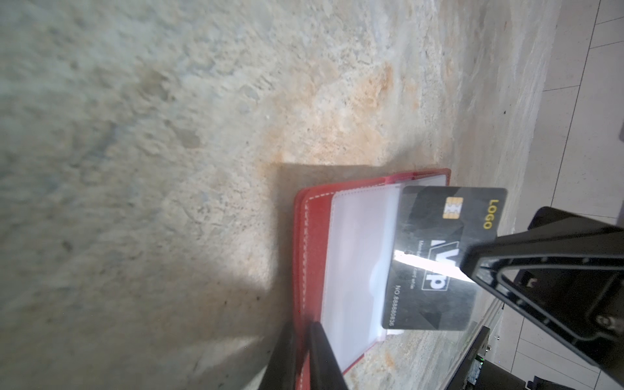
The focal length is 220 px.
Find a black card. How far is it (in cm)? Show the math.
Pixel: (447, 218)
Opposite edges: (432, 329), (454, 187)
Span in pixels = sqrt((454 - 432)^2 + (329 - 187)^2) = 144 px
Actual span ≈ 8.6 cm
Distance from the camera = focal length * actual span / span in pixels = 220 * 8.6 / 144 = 13.1 cm
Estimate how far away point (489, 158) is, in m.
0.260
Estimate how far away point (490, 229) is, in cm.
12.3
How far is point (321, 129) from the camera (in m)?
0.087
